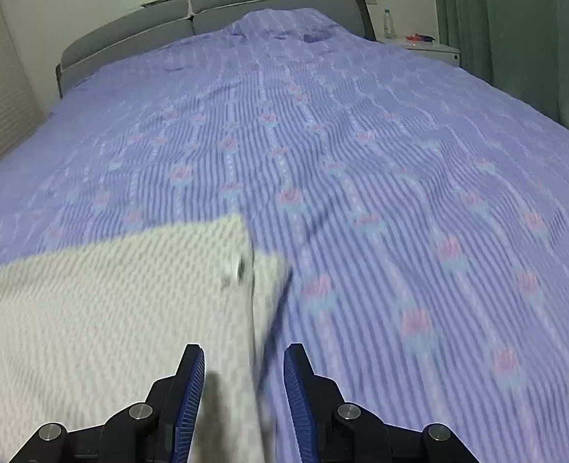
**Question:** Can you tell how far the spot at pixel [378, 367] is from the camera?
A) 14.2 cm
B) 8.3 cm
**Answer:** A

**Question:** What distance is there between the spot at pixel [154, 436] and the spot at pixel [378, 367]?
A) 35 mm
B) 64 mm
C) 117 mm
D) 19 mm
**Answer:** C

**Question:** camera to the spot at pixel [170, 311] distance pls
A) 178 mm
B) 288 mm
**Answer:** A

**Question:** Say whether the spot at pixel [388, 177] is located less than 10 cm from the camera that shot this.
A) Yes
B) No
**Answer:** B

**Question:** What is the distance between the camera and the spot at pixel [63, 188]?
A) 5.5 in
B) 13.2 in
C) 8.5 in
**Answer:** B

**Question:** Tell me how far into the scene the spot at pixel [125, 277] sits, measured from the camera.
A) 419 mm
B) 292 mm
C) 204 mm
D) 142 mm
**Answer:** C

